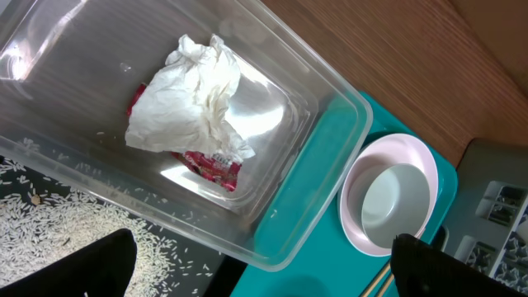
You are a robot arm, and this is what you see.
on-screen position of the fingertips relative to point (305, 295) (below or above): above
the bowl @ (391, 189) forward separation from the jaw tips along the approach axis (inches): 10.6
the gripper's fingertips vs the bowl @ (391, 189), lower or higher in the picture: lower
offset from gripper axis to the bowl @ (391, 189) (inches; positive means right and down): (7.6, 6.4)
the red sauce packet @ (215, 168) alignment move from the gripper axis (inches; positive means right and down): (-2.0, 2.7)
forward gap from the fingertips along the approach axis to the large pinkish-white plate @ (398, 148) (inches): 11.3
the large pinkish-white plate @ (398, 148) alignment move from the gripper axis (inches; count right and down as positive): (7.9, 4.0)
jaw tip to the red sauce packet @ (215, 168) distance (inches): 7.6
